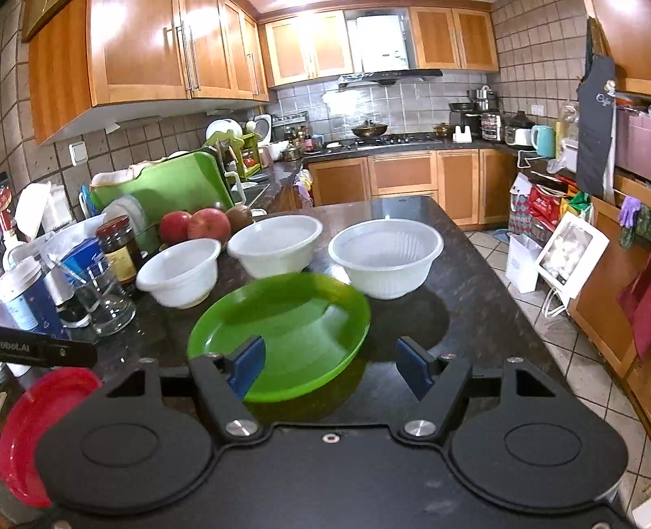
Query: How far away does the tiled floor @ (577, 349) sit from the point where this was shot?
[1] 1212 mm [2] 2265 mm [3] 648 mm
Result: 1
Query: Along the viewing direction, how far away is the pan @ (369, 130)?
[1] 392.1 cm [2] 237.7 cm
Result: 2
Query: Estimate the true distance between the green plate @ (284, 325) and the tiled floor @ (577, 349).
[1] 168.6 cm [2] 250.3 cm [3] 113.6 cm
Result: 1
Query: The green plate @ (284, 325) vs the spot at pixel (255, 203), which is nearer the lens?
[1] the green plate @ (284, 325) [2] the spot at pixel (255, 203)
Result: 1
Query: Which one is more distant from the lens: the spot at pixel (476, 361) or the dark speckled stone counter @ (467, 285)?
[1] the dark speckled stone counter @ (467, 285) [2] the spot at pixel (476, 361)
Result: 1
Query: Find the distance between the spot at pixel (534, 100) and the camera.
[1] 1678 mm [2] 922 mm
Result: 1
